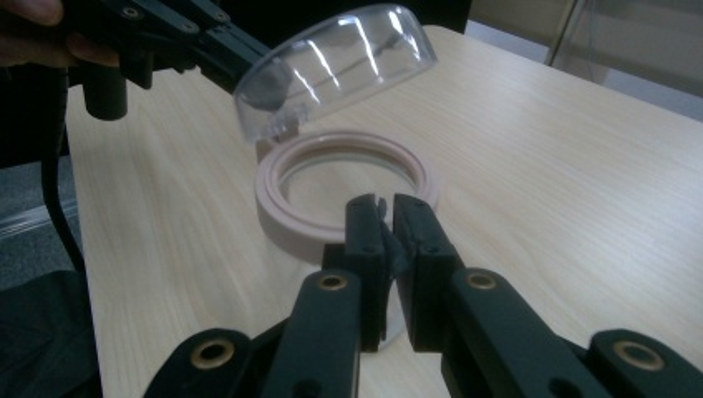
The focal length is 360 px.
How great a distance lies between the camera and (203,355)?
0.056 metres

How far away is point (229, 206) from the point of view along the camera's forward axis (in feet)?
0.901

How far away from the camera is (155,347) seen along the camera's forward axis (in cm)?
18.9

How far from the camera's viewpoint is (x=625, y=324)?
0.207 m

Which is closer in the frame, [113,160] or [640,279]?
[640,279]

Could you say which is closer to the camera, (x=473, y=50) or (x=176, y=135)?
(x=176, y=135)

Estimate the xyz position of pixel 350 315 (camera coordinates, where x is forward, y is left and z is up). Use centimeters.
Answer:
(6.1, 0.0, -2.0)

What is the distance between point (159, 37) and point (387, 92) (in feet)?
1.034

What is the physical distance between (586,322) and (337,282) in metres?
0.202

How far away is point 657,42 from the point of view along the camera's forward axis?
1240mm

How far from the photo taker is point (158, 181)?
0.293 metres

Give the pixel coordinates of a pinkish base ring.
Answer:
(344, 194)

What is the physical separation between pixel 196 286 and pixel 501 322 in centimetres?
20.2

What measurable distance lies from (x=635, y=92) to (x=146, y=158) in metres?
1.656

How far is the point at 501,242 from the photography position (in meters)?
0.252

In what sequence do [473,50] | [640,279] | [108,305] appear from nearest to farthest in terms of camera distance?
[108,305], [640,279], [473,50]

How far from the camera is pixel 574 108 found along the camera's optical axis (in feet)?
1.367

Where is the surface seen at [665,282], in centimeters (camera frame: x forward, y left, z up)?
(23.1, -20.3, -5.4)
